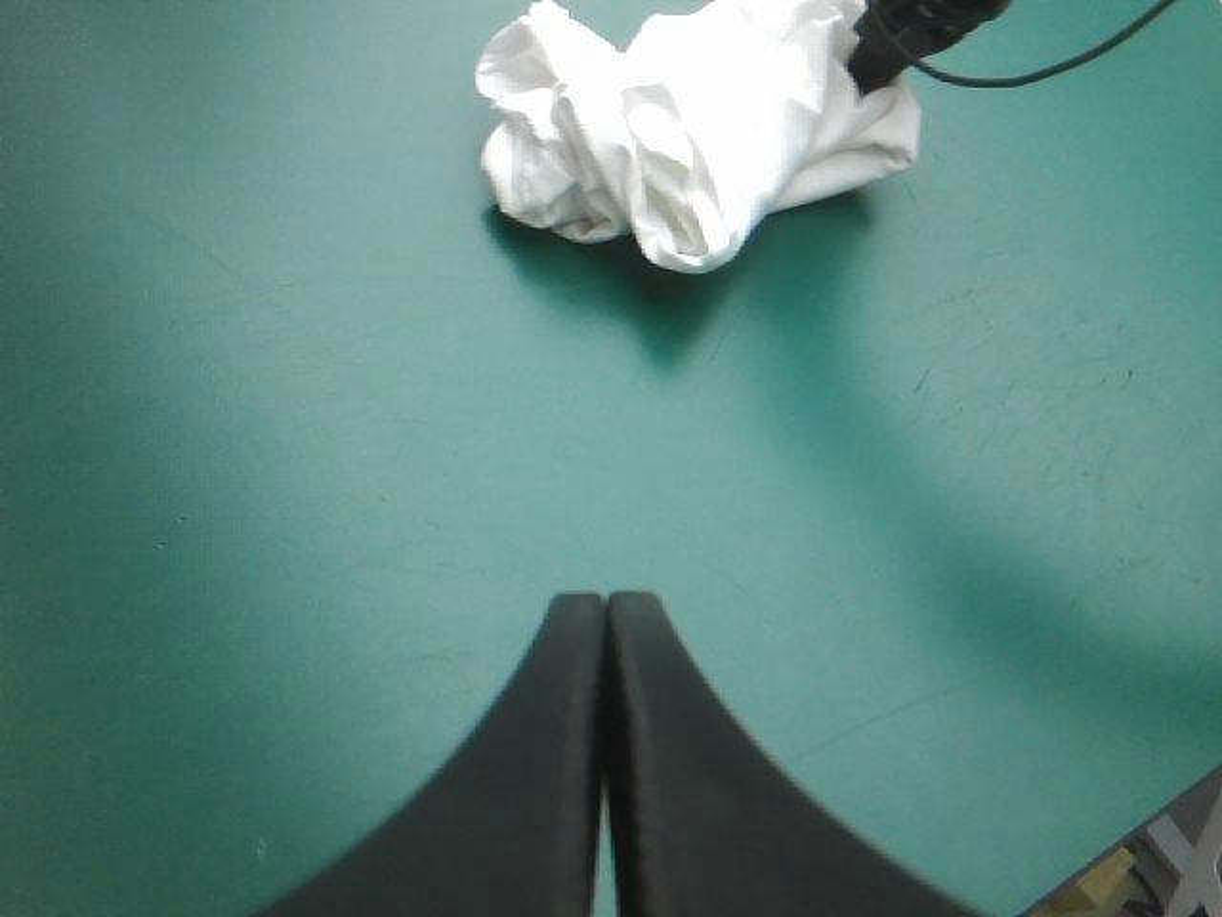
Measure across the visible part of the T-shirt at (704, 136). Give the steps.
Physical size ≈ 22.9 cm
Opposite edges: (489, 136), (917, 136)
Apparent size = 917 − 489 = 428 px
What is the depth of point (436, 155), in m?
0.55
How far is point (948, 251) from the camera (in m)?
0.56
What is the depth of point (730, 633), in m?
0.43
